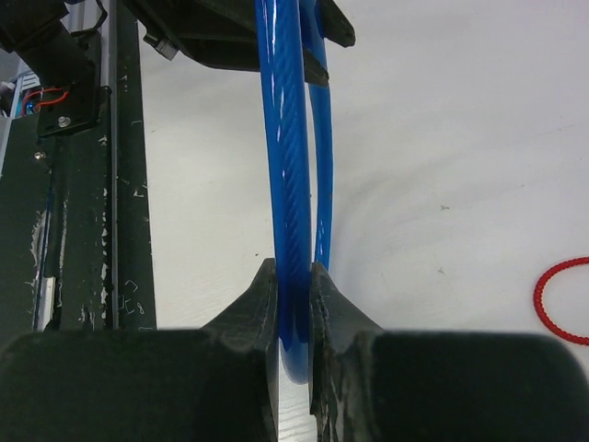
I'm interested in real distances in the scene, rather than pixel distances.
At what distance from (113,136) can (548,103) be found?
1.569ft

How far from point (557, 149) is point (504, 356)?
0.387 metres

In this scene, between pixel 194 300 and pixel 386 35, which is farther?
pixel 386 35

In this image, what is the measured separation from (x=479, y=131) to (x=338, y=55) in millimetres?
192

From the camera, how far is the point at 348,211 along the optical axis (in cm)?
32.9

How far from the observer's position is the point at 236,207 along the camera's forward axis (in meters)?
0.347

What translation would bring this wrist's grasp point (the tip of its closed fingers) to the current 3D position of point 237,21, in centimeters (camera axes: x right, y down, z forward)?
(-2.6, -10.8, 0.9)

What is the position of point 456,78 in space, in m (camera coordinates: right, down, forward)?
(0.175, -0.162, 0.396)

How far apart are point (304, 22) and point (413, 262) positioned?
205 mm

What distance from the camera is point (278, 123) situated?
0.324ft

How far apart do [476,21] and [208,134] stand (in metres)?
0.356

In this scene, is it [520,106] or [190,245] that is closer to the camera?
[190,245]

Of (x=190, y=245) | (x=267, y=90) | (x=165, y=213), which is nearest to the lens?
(x=267, y=90)

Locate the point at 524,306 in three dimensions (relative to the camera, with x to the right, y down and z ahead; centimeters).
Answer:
(17.2, 6.2, 27.1)

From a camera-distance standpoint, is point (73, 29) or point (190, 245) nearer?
point (190, 245)

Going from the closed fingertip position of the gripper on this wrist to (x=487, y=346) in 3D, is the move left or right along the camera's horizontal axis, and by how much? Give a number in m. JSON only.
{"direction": "right", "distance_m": 0.019}

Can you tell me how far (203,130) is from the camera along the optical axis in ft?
1.322

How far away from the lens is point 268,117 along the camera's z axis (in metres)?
0.100

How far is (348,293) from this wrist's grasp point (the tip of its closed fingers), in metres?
0.153

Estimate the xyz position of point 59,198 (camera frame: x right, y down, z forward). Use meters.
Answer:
(-0.252, -0.028, 0.377)

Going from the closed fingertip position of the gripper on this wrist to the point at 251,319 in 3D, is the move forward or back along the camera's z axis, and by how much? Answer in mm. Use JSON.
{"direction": "back", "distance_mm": 63}

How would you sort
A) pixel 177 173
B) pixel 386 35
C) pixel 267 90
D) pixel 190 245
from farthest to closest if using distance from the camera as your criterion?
1. pixel 386 35
2. pixel 177 173
3. pixel 190 245
4. pixel 267 90

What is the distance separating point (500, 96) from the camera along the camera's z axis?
1.235ft

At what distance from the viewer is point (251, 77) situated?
436 millimetres

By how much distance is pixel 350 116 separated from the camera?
1.270 ft

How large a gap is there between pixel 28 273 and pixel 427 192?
1.243 ft

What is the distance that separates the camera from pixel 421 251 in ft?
0.992
